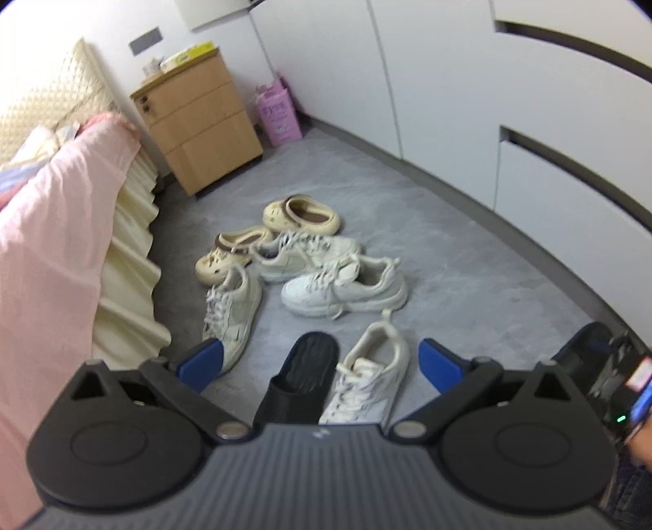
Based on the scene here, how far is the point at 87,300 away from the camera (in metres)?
0.404

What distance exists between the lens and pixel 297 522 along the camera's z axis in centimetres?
3.7

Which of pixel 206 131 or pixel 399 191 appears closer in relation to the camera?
pixel 399 191

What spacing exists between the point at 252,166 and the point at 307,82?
47.2 centimetres

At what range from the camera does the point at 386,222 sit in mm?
840

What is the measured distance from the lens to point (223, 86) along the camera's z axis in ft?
3.356

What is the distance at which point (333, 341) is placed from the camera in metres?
0.634

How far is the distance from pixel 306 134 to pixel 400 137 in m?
0.730

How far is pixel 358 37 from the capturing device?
0.653 m

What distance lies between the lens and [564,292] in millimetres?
535

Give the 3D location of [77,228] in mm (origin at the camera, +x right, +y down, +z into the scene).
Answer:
(-517, -88, 468)

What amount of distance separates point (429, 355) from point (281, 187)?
1.091 m

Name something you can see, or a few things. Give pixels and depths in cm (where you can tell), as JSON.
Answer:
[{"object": "cream sneaker", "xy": [232, 314], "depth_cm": 67.5}, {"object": "wooden nightstand", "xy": [204, 131], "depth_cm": 110.2}, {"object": "black slide", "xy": [300, 377], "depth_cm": 59.1}, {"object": "yellow box", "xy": [188, 55], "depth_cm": 87.5}, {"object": "pink cover", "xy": [53, 228]}, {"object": "white trainer", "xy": [346, 290], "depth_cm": 61.8}]

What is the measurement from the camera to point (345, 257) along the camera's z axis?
0.646 meters

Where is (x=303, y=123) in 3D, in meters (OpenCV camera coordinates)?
(-0.114, -0.802, 1.504)

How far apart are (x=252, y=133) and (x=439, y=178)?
86.0cm

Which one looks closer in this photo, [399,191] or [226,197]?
[399,191]

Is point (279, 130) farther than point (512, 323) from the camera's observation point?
Yes
